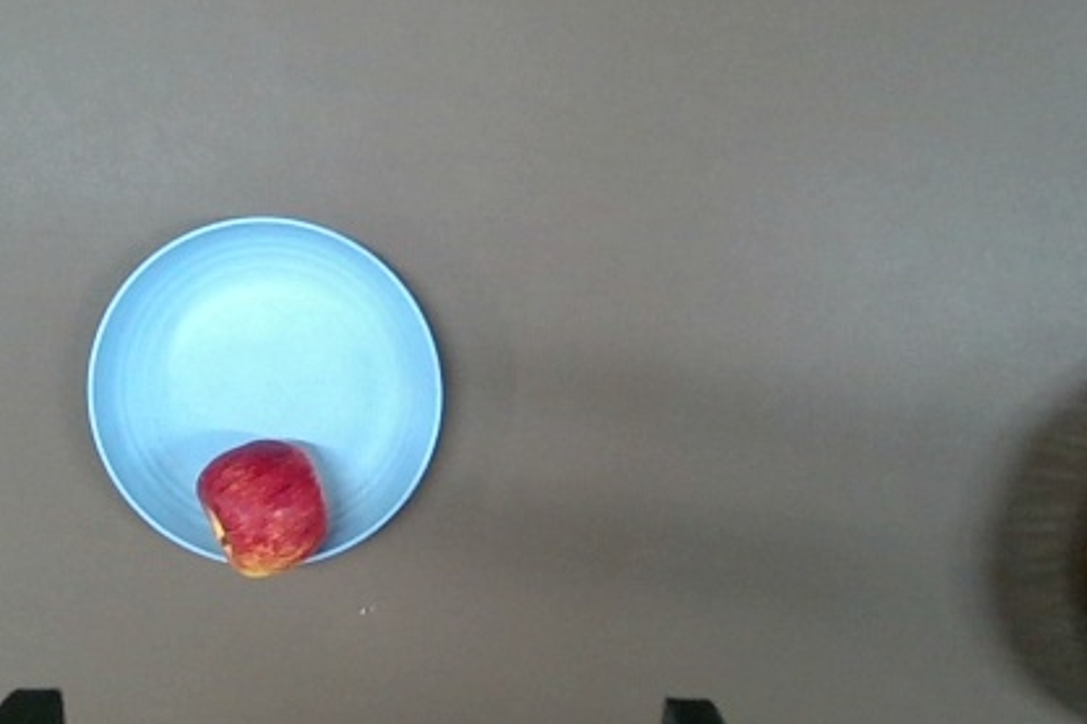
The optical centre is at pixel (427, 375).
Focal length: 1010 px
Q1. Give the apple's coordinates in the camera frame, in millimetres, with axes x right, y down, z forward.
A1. (-89, 59, 532)

